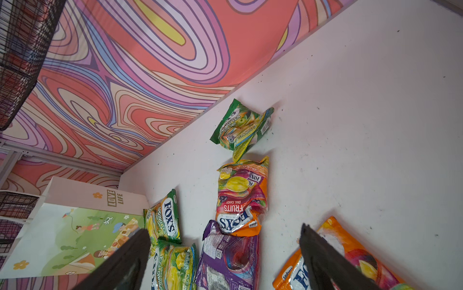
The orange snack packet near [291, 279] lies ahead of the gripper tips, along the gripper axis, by 2.6 in.
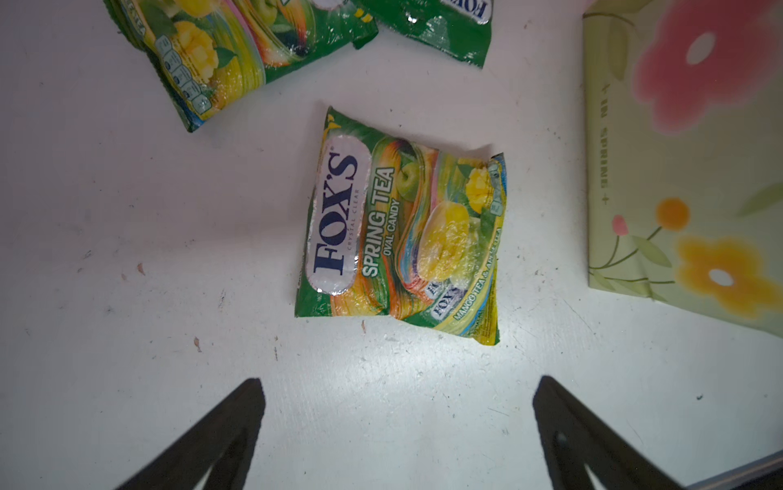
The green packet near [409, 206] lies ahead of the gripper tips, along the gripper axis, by 4.1 in.
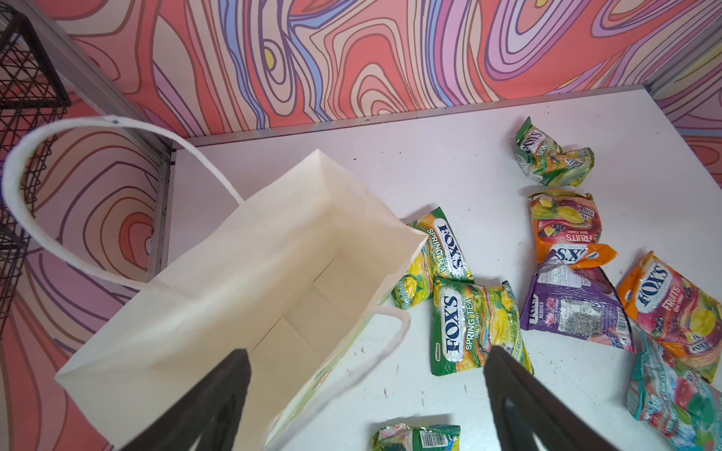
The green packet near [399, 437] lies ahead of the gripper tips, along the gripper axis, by 4.8 in.
